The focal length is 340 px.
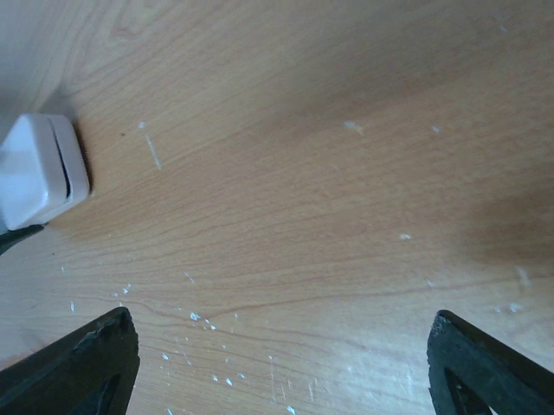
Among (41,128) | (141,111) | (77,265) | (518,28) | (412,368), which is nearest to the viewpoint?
(518,28)

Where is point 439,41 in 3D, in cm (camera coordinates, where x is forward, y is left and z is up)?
(10.8, -5.2, 5.3)

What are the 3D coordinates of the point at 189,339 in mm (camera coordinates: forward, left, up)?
(219, 57, -87)

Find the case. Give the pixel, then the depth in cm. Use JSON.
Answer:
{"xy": [39, 169], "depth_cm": 23.9}

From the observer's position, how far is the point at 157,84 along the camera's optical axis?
0.645 ft

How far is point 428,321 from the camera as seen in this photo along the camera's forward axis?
0.125m

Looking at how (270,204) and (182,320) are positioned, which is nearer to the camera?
(270,204)

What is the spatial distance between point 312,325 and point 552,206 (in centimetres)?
10.3

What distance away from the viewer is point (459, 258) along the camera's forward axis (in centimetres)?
11.5

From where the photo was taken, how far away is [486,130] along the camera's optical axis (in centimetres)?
10.4

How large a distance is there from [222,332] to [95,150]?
165 millimetres

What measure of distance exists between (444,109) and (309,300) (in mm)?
97

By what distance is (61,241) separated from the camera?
32.0 centimetres

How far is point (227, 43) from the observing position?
16.1cm

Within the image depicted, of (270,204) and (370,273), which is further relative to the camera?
(270,204)

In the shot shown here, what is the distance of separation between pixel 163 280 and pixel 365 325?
5.57 inches

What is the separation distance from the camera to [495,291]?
11.0 centimetres

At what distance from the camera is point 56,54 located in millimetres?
266
